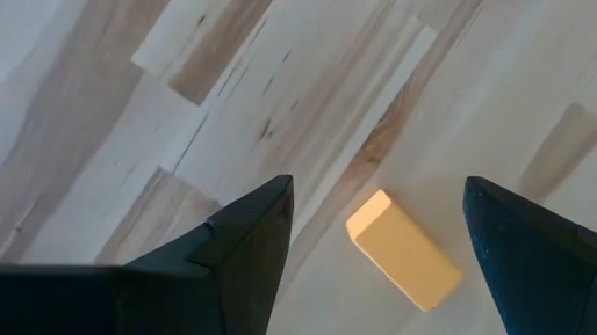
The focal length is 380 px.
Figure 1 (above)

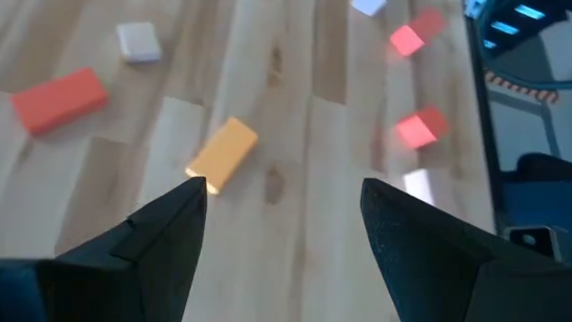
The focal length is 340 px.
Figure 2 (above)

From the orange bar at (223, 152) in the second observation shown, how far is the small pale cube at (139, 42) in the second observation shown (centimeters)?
About 11.8 cm apart.
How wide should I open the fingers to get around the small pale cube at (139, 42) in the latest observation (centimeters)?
3.2 cm, roughly.
